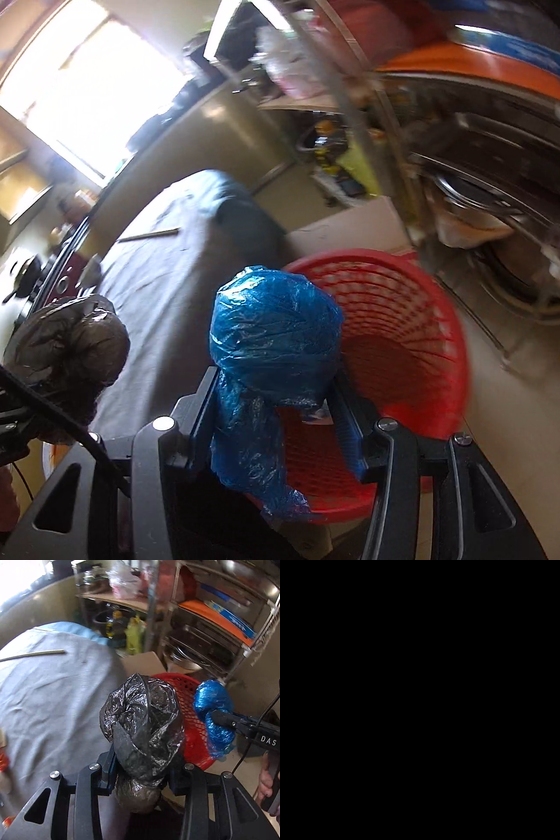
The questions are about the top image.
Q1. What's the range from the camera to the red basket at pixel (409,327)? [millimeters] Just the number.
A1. 251

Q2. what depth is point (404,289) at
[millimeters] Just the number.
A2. 222

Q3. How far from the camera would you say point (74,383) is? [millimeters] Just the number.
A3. 123

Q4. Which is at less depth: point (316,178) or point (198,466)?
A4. point (198,466)

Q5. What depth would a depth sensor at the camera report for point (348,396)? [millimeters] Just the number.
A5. 93

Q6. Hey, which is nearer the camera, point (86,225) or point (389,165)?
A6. point (389,165)

